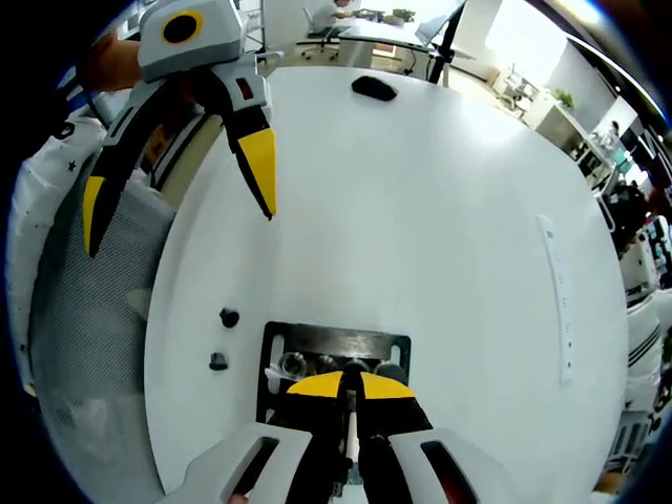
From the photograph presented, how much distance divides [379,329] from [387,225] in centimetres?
11.4

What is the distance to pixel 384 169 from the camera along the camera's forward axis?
276 mm

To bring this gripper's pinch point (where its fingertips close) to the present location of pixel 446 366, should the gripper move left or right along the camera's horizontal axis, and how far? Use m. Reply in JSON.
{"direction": "right", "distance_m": 0.098}

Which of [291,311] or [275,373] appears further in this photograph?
[291,311]

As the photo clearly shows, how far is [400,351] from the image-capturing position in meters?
0.197

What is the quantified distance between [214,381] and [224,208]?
19.6 cm

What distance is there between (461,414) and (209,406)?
262 millimetres

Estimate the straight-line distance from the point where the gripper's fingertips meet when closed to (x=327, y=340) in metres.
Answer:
0.037

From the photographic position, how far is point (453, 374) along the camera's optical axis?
195mm

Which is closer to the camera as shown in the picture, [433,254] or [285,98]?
[433,254]

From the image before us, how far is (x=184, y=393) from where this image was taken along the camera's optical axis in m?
0.161

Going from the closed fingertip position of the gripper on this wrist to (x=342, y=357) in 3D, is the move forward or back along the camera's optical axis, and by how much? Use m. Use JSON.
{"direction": "forward", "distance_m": 0.026}

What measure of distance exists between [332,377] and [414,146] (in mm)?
338

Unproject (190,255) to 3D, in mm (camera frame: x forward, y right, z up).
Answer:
(212, -180, 16)

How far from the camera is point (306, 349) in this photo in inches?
5.97

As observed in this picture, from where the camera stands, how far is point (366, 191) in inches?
10.19

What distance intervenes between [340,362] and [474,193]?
29.6 cm

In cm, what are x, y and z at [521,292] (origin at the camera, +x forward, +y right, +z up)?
(23.5, 23.7, -3.1)

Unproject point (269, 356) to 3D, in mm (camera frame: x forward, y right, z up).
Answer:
(183, -70, -79)

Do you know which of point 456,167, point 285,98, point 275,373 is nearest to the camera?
point 275,373

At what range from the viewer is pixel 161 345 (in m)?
0.174

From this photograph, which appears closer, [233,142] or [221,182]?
[233,142]

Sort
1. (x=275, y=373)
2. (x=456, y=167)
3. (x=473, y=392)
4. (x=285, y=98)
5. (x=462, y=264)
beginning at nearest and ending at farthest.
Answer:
1. (x=275, y=373)
2. (x=473, y=392)
3. (x=462, y=264)
4. (x=456, y=167)
5. (x=285, y=98)

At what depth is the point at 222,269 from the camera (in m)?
0.210

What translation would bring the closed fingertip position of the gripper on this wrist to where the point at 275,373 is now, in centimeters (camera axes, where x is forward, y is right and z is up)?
(1.7, -5.5, -1.3)

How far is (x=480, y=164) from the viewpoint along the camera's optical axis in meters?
0.312

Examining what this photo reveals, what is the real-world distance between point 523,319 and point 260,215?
35.4cm
